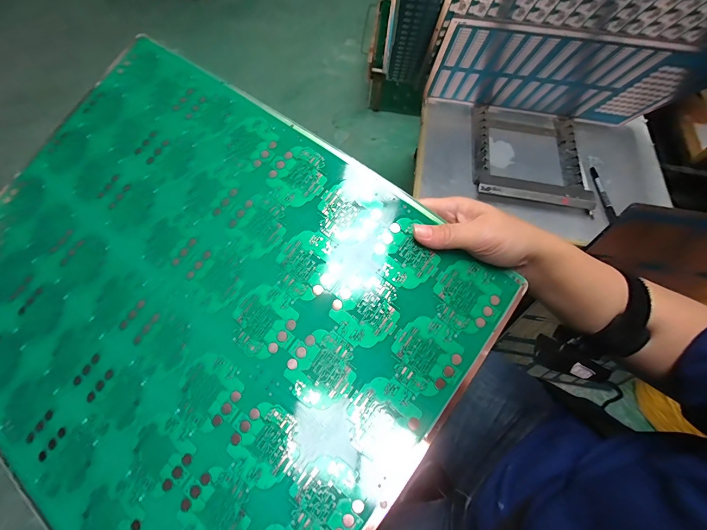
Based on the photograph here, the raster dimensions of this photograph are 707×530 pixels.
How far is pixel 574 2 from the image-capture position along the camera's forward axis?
352 mm

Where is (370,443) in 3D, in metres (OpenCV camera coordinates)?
(0.013, 0.136, 0.238)

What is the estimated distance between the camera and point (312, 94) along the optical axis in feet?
4.61

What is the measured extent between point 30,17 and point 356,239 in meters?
2.29

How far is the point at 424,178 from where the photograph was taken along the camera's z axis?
1.825 ft

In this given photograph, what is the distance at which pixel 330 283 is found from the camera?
263 millimetres

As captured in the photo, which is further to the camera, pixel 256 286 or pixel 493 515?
pixel 493 515

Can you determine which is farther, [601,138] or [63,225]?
[601,138]

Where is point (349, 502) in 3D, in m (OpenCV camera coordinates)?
(-0.003, 0.174, 0.231)

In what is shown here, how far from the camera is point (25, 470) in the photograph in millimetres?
263

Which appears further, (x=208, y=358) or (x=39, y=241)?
(x=39, y=241)

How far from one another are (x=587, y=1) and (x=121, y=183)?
54.2cm

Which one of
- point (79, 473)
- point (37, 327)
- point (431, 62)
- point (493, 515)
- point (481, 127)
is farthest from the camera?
point (481, 127)

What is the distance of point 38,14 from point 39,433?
220.8 cm

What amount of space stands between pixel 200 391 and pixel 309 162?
21.8 centimetres

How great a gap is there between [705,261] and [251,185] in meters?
0.74

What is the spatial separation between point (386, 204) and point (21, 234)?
0.38 metres

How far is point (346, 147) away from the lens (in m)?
1.33

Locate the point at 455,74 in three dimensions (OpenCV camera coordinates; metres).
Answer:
(0.167, -0.314, 0.516)

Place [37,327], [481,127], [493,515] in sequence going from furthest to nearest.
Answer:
[481,127] > [493,515] > [37,327]

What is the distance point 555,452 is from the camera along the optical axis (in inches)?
13.33

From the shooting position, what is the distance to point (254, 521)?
0.763 ft

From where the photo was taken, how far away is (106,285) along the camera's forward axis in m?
0.29
